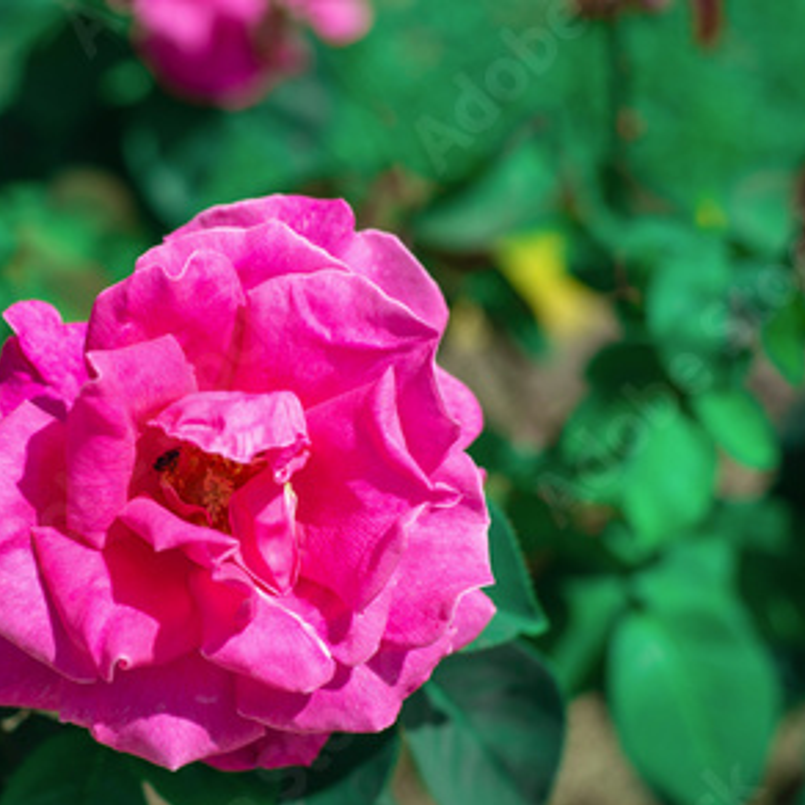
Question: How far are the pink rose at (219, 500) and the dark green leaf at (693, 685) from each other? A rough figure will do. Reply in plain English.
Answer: About 17 centimetres apart.

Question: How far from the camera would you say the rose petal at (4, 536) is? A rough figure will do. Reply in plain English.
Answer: Somewhere near 30 centimetres.

